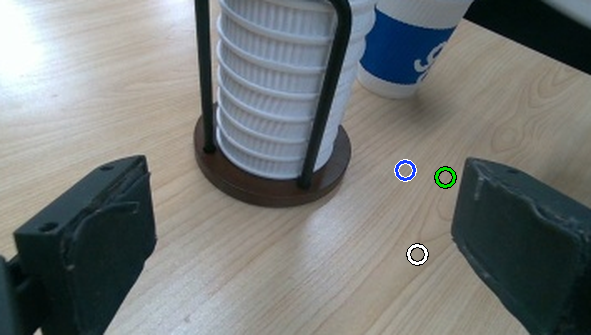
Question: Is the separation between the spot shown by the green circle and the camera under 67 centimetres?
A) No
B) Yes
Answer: B

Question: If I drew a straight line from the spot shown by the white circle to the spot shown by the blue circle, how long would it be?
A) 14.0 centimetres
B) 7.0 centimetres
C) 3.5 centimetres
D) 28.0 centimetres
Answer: B

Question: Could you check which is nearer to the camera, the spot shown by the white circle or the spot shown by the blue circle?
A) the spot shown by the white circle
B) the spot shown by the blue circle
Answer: A

